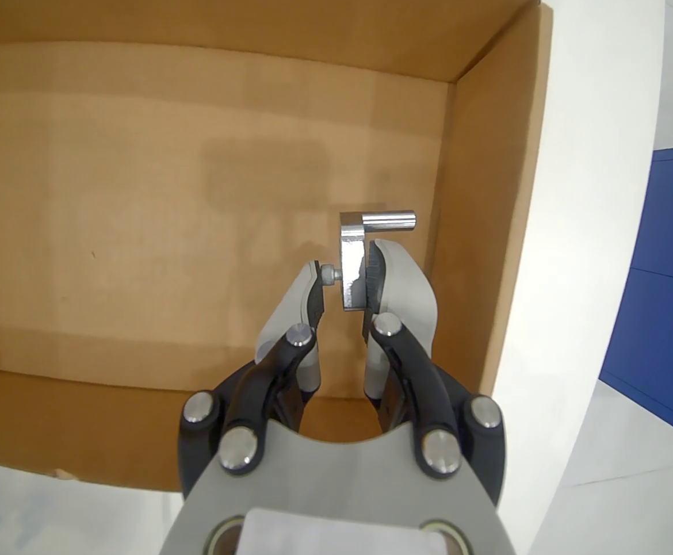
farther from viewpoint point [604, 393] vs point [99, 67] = point [604, 393]
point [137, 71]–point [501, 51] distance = 7 inches
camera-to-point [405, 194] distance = 6 inches
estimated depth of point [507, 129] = 4 inches
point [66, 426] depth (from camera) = 5 inches
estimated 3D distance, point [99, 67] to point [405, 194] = 7 inches
